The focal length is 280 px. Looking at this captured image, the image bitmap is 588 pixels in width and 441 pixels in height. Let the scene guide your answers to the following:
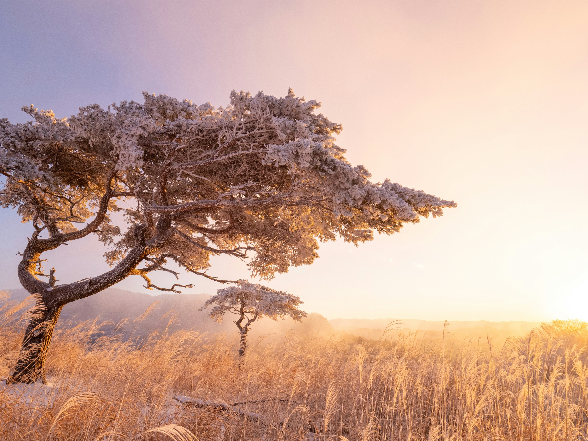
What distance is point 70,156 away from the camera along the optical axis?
323 inches

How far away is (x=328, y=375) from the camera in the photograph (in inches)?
221

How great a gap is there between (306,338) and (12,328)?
7.69 meters

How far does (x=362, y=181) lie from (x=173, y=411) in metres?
4.78

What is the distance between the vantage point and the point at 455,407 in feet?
14.5

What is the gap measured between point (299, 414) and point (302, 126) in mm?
4933

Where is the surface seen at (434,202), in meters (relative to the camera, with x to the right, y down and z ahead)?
(2.48, -0.33, 4.83)

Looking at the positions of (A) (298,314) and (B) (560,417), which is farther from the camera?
(A) (298,314)

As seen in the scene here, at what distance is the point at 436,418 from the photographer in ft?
12.9

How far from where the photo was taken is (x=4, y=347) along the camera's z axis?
21.1ft

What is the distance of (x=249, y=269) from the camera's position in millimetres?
10028

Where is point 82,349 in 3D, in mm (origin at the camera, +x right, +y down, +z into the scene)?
(-5297, 3241, 7256)

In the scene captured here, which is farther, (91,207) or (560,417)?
(91,207)

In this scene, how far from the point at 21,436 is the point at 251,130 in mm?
5975

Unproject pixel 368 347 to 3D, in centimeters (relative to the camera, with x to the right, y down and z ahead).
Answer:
(560, 947, 2076)

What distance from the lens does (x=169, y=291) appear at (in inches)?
381

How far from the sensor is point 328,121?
264 inches

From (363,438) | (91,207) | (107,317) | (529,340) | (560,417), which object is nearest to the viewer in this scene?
(363,438)

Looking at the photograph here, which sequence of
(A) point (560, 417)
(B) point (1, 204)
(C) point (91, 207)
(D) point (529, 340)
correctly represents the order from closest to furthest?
(D) point (529, 340)
(A) point (560, 417)
(B) point (1, 204)
(C) point (91, 207)

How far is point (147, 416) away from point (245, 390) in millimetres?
2480

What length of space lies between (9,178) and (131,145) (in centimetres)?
402

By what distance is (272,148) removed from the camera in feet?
16.9

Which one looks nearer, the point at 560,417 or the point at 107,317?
the point at 560,417
